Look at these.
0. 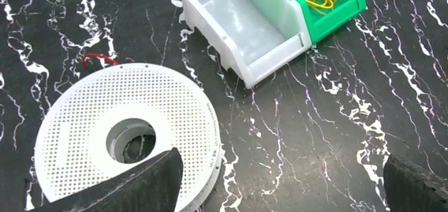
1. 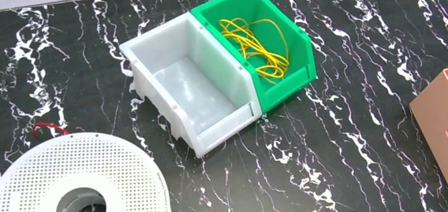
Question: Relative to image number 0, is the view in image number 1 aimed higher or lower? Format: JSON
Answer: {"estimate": "higher"}

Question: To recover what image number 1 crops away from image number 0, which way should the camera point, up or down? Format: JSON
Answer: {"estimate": "down"}

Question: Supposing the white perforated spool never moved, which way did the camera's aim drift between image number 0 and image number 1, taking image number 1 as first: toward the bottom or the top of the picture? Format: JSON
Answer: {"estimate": "the bottom"}

